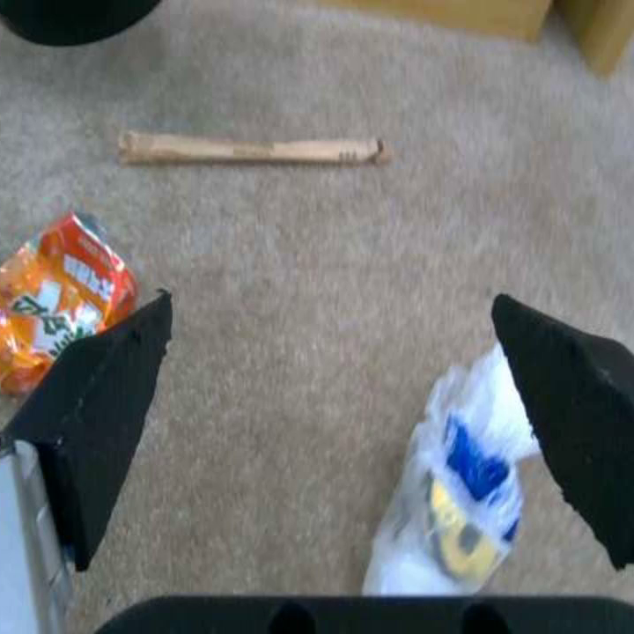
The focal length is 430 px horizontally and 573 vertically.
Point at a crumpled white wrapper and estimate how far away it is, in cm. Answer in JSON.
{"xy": [454, 492], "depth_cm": 23.9}
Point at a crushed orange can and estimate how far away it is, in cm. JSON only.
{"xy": [45, 299], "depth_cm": 29.5}
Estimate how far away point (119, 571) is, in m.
0.256
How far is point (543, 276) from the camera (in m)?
0.419
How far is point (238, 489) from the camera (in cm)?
28.8
